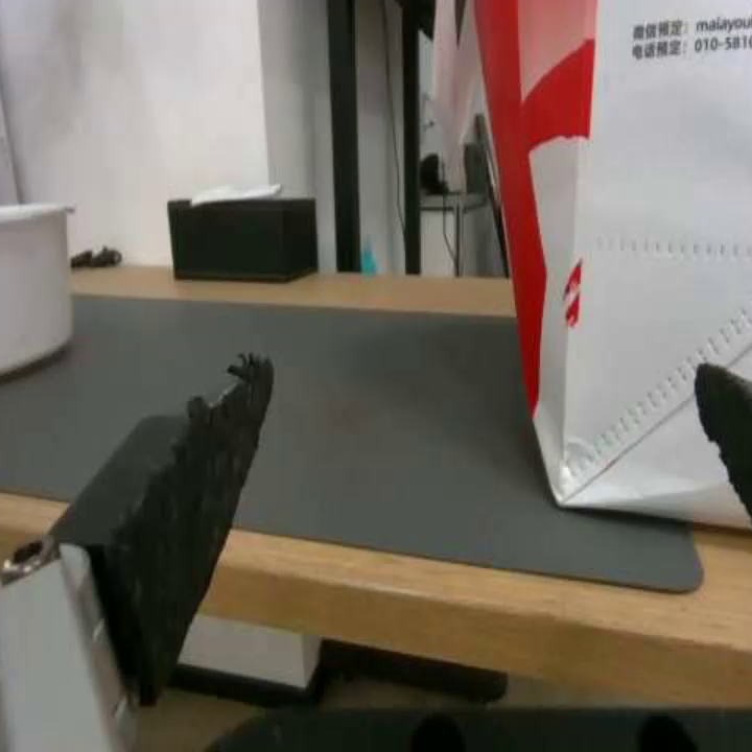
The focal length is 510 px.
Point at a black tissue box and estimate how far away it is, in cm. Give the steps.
Position in the image: (263, 238)
Opposite edges: (171, 240), (315, 240)
Apparent size = 315 − 171 = 144 px
True size ≈ 22.3 cm
Depth = focal length × true size / apparent size = 510 × 22.3 / 144 = 79.0 cm
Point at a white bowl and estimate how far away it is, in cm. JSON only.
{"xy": [5, 264], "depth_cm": 38.1}
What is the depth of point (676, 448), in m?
0.245
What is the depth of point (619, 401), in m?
0.250
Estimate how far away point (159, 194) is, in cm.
93.2
